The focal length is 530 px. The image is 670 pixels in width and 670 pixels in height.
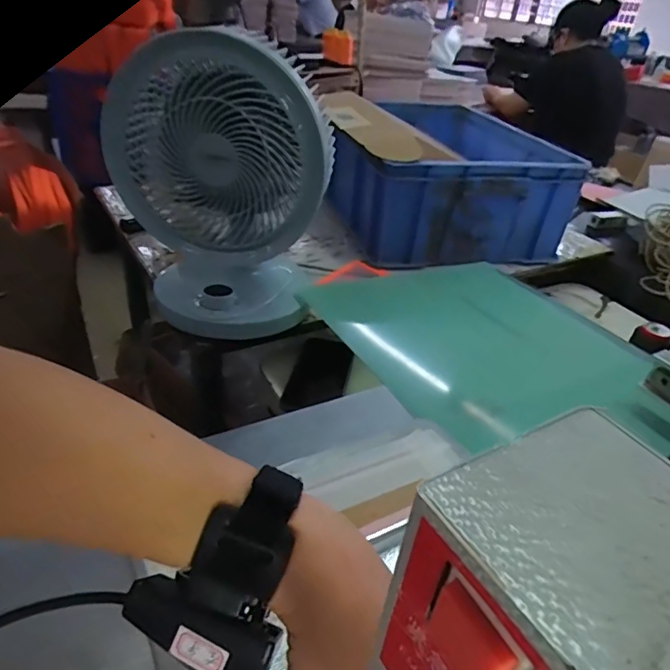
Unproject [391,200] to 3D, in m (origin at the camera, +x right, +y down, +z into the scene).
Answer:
(0.081, -0.194, 0.753)

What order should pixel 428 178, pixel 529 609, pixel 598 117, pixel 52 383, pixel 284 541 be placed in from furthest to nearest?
pixel 598 117, pixel 428 178, pixel 52 383, pixel 284 541, pixel 529 609

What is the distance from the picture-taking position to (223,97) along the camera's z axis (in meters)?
0.510

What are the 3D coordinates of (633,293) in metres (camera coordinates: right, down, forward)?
(0.523, -0.073, 0.919)

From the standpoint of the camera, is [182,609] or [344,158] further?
[344,158]

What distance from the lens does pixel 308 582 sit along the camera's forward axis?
0.707 feet

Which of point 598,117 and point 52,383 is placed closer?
point 52,383

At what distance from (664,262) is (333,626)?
92.5 cm

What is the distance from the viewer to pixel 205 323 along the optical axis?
1.937ft

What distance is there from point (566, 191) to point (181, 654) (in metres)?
0.812

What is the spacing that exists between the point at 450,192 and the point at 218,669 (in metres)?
0.677

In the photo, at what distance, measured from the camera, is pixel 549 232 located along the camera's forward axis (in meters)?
0.856

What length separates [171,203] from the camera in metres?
0.613

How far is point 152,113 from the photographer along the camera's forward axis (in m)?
0.552

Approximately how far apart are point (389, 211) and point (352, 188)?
0.158 metres

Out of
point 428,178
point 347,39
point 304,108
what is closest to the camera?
point 304,108

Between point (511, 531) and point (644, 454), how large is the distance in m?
0.038

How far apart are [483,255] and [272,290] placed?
40.4 centimetres

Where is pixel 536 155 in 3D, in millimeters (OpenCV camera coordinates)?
(347, -310, 905)

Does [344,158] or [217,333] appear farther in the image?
[344,158]

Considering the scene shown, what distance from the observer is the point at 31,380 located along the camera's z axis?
241 mm

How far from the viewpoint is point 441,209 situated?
0.781 m

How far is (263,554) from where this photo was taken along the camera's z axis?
0.703 feet
